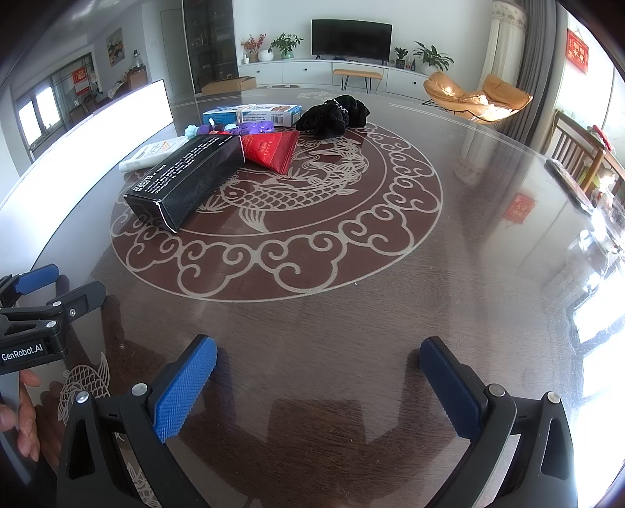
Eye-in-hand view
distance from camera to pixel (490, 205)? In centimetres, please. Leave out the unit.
18.7
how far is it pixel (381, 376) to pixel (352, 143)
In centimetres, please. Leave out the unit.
23.8
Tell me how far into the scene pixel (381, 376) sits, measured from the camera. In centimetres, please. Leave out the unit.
10.5
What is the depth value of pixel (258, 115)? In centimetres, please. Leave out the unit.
26.3
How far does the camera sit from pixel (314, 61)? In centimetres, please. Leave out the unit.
197.7
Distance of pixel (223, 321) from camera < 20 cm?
yes
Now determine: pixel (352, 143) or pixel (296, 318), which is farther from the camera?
pixel (352, 143)
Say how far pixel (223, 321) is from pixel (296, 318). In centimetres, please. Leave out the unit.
4.0
